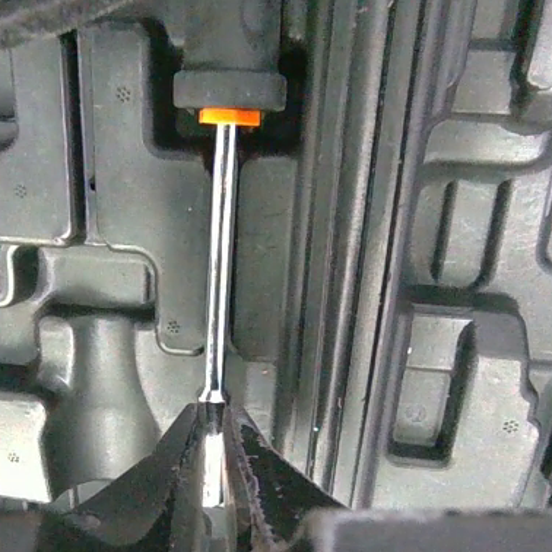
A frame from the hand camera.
If you kept only the pixel columns with index above width / 2, would the part of the tool case at [456, 316] still be visible?
Yes.

If someone blew on the tool case at [456, 316] from the side facing the middle of the photo, which way would it drift in the image, right or left?
Right.

